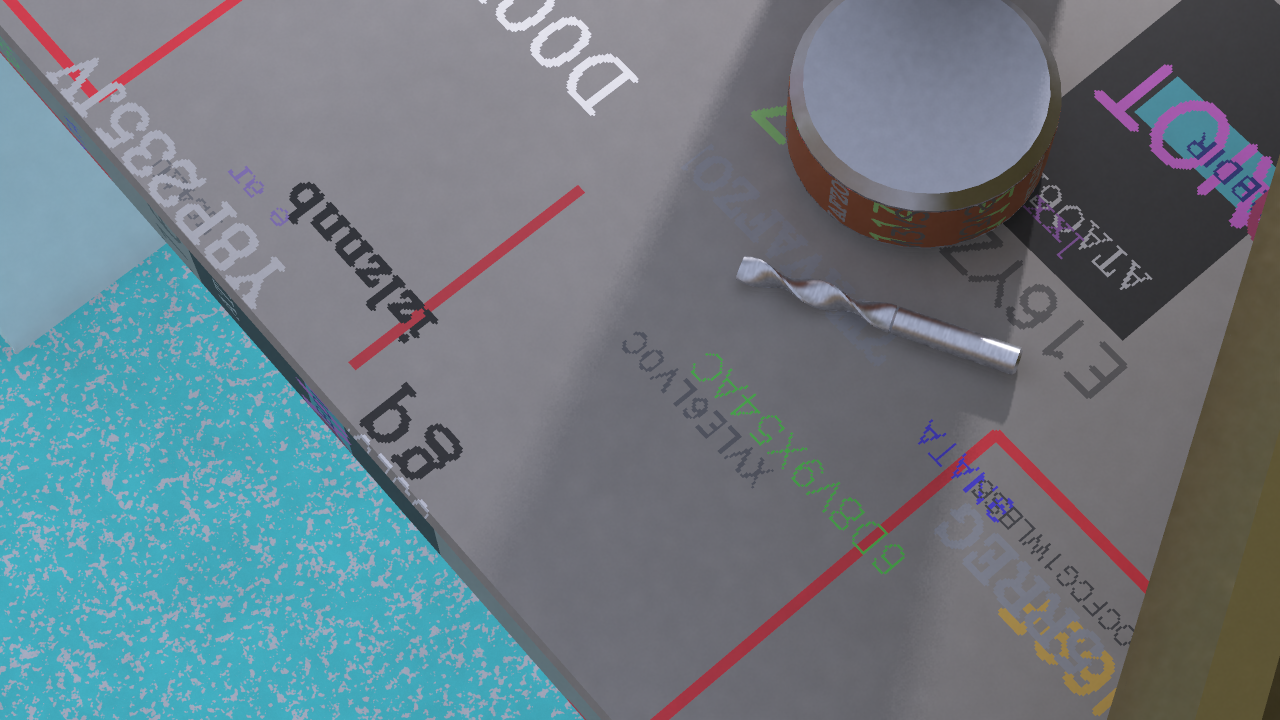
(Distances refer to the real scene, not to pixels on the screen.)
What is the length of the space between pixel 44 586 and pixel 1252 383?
3.552 ft

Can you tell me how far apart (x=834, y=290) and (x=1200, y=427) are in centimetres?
11.9

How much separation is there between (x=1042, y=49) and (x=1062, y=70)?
3.9 centimetres

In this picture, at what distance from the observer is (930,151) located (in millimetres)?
786

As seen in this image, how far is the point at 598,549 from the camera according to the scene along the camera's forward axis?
0.775 metres

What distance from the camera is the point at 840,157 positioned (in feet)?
2.579

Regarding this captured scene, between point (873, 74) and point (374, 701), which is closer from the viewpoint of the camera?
point (873, 74)

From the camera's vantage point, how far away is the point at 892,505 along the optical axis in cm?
77.9

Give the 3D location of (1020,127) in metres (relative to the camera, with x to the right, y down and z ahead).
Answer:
(0.117, -0.072, 0.789)

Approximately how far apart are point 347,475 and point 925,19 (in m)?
0.875

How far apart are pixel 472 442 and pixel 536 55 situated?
13.7cm

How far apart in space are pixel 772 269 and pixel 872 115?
0.057 meters

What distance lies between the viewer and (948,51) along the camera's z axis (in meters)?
0.800

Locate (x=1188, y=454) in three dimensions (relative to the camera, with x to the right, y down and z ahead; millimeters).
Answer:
(168, 29, 783)

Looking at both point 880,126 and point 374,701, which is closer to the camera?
point 880,126

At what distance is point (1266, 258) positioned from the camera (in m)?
0.739

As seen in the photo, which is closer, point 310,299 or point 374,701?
point 310,299

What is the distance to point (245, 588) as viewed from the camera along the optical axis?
1587mm

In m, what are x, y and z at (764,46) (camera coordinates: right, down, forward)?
(0.041, -0.103, 0.841)

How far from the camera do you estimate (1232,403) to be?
690 millimetres

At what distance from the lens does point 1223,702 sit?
1.738 feet
